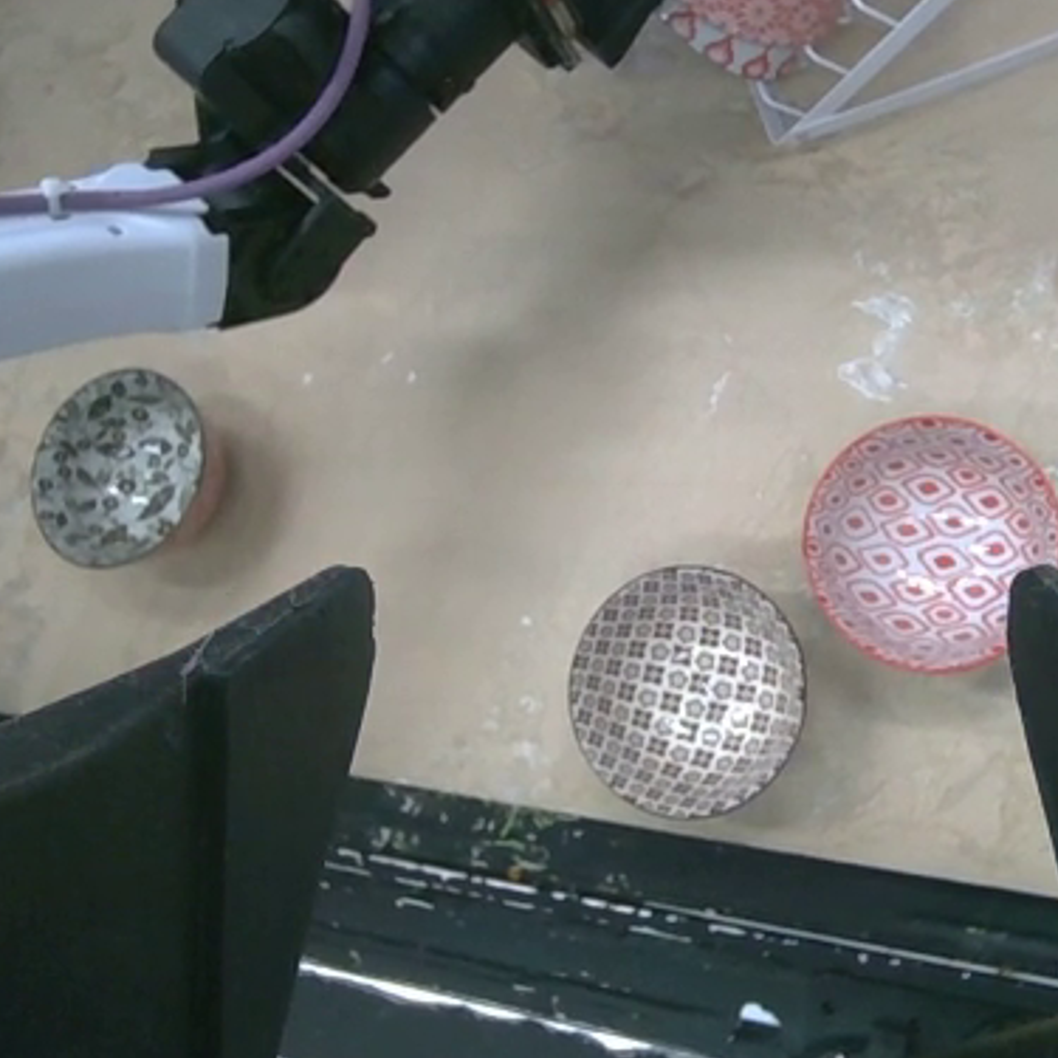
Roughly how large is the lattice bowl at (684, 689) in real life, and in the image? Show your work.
Real size ~ 11.6 cm
Edge pixels: (686, 565), (686, 819)
Size in the image = 819 - 565 = 254 px
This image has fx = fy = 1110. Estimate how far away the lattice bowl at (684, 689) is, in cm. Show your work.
Depth = focal length * real size / size in the image = 1110 * 11.6 / 254 = 50.7 cm
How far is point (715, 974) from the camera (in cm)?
53.9
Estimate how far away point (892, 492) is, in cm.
53.2
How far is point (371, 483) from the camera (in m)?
0.65
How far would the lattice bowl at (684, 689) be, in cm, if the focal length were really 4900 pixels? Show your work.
Depth = focal length * real size / size in the image = 4900 * 11.6 / 254 = 223.8 cm
